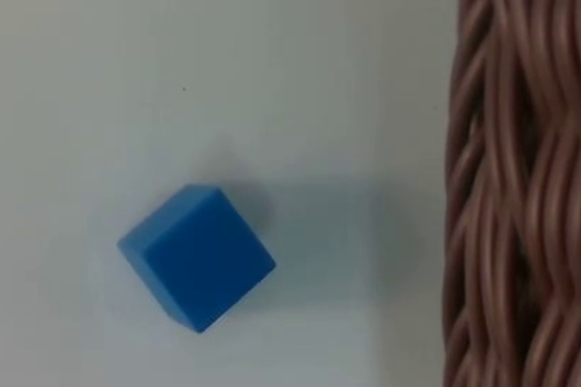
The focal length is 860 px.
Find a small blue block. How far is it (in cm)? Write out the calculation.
Pixel: (195, 251)
Opposite edges: (158, 207), (235, 302)
Size in pixels = sqrt((235 - 158)^2 + (302 - 207)^2) = 122 px
Physical size: about 3.7 cm
Depth = focal length * physical size / size in pixels = 860 * 3.7 / 122 = 26.1 cm
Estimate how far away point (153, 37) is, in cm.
25.9
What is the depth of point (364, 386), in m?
0.29
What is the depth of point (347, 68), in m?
0.28
